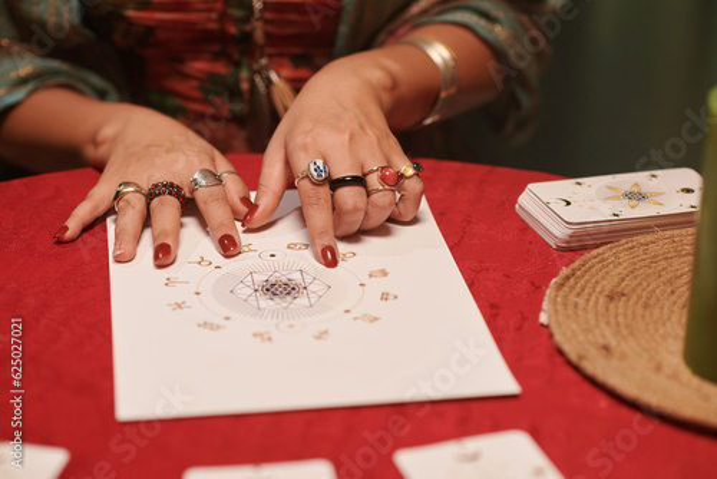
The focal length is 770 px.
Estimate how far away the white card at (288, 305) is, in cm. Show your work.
Endpoints: (114, 413), (519, 385)
Actual size ~ 29.8 cm
Size in pixels = sqrt((519 - 114)**2 + (413 - 385)**2) = 406 px
Depth = focal length * actual size / size in pixels = 770 * 29.8 / 406 = 56.5 cm
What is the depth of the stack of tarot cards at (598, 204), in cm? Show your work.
Endpoints: (517, 213), (701, 193)
Actual size ~ 17.3 cm
Size in pixels = sqrt((701 - 517)**2 + (213 - 193)**2) = 185 px
Depth = focal length * actual size / size in pixels = 770 * 17.3 / 185 = 72.0 cm
